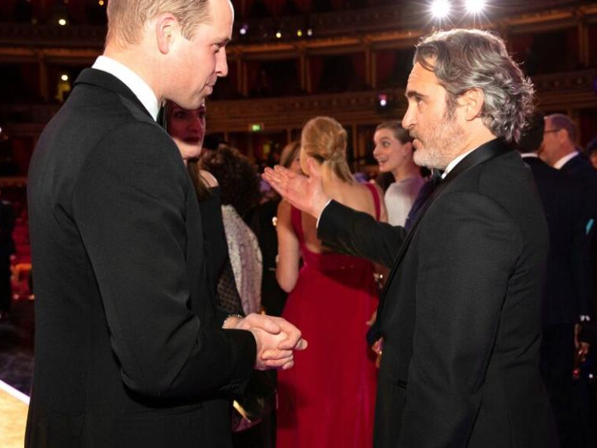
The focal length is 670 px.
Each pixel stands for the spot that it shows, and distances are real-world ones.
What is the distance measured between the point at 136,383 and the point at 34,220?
0.40m

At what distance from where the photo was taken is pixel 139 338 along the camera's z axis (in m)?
1.22

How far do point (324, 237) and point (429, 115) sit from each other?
72cm

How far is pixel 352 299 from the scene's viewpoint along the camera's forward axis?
3.72 metres

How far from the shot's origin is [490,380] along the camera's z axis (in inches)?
67.7

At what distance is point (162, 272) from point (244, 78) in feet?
86.4

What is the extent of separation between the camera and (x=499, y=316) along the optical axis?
1684 millimetres

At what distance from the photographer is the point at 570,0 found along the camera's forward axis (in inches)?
823

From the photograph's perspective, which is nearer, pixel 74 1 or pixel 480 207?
pixel 480 207

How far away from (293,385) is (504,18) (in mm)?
21319

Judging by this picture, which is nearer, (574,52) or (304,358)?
(304,358)

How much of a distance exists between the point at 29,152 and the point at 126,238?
27110 mm

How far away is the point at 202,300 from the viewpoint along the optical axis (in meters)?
1.43

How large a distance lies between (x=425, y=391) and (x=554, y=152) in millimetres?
3670

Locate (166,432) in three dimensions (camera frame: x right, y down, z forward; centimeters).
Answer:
(-26, 41, 135)

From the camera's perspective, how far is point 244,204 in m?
4.12

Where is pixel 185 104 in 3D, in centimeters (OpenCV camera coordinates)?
(-25, -27, 152)

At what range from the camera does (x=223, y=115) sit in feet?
83.5

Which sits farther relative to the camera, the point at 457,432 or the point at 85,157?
the point at 457,432

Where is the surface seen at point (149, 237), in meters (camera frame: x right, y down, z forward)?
(-0.26, 0.02, 1.20)

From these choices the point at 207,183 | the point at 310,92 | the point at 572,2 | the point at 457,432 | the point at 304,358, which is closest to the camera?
the point at 457,432

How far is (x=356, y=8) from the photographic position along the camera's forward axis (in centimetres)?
2519

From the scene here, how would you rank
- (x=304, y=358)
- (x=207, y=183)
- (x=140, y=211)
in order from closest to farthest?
(x=140, y=211)
(x=207, y=183)
(x=304, y=358)
